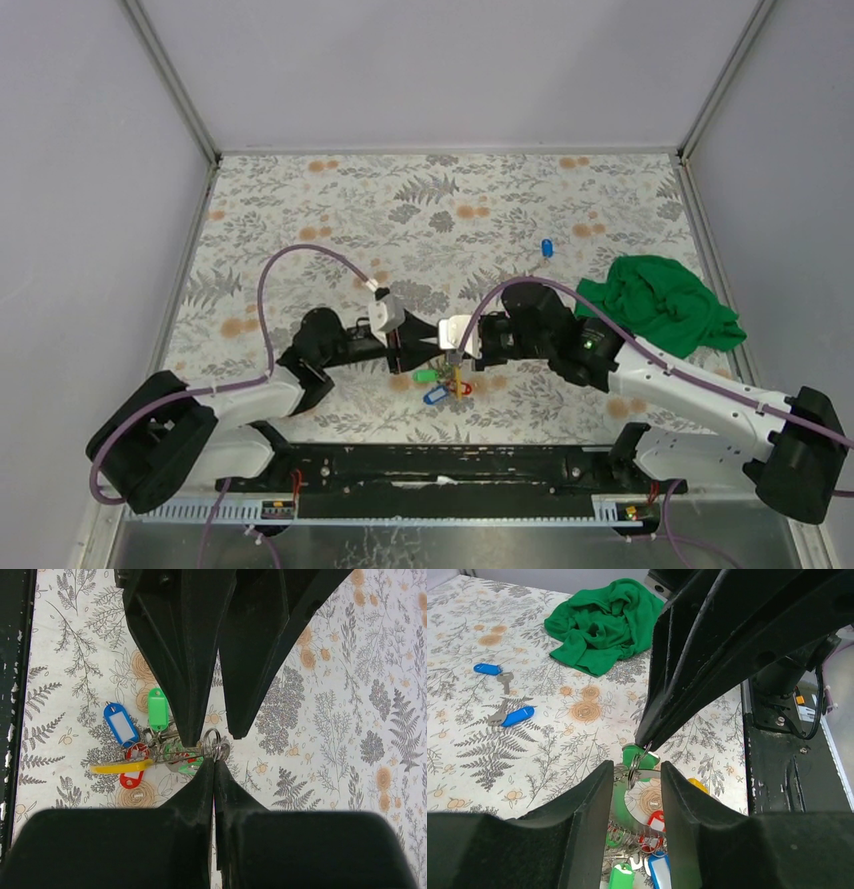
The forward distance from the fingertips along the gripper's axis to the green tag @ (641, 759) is 0.7 centimetres.
